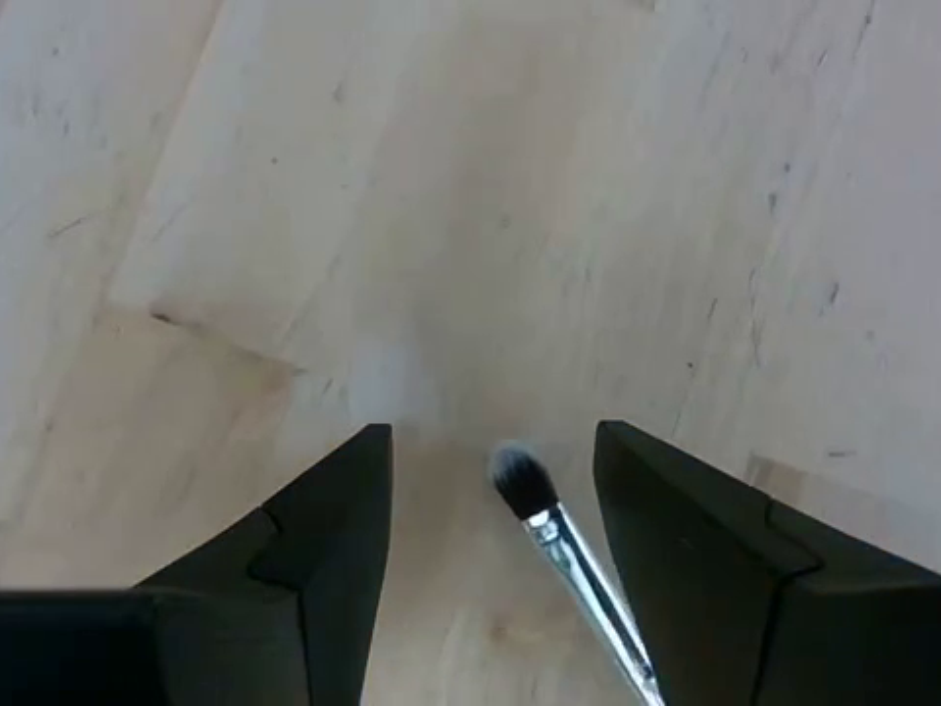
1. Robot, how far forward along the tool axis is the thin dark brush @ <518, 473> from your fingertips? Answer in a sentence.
The axial distance from the jaws to the thin dark brush @ <518, 473> is 0.010 metres.
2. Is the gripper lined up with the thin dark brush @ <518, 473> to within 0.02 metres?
Yes
